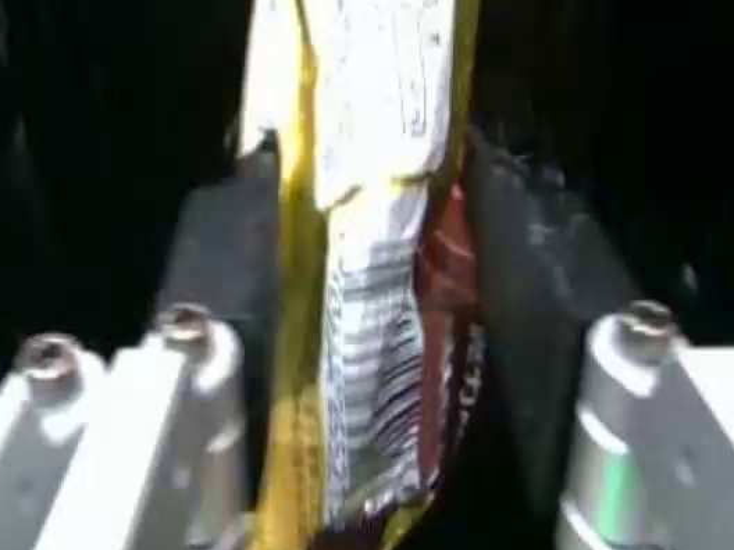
**Would the spot at pixel (395, 240) be more than 0.047 meters from the camera in this shot?**
yes

**For the log: distance between the spot at pixel (370, 229) and the spot at pixel (359, 375)? A rough figure will do. Tell me briefly.**
About 0.02 meters apart.

**Estimate the camera's range to the spot at pixel (359, 375). A rough figure will do. Answer in a sentence.**
That's 0.12 meters.

**From this vantage point, how far off is the spot at pixel (335, 140)? A rough figure will do. Tell me briefly.**
Around 0.11 meters.

**Camera distance of the spot at pixel (370, 229)? A rough figure will do. Answer in a sentence.**
The depth is 0.11 meters.

